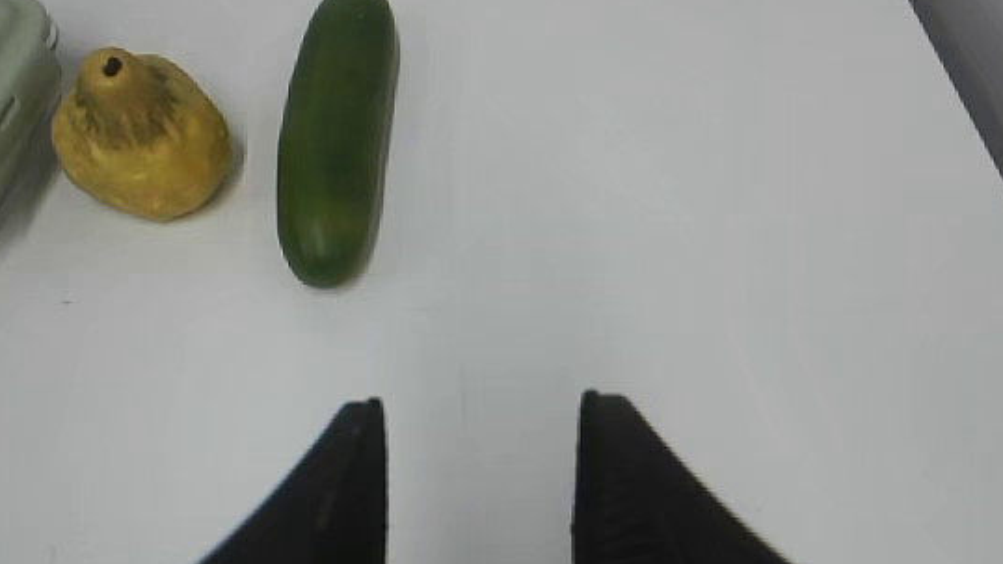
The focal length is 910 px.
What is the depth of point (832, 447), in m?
0.356
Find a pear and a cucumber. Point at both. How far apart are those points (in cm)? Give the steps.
Pear: pixel (140, 136), depth: about 36.5 cm
Cucumber: pixel (339, 108), depth: about 40.1 cm
Offset across the image: about 7.5 cm
Depth offset = 40.1 - 36.5 = 3.6 cm
Distance = sqrt(offset across the image^2 + depth offset^2) = sqrt(7.5^2 + 3.6^2) = 8.3 cm
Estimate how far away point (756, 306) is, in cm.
39.2
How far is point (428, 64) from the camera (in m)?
0.473
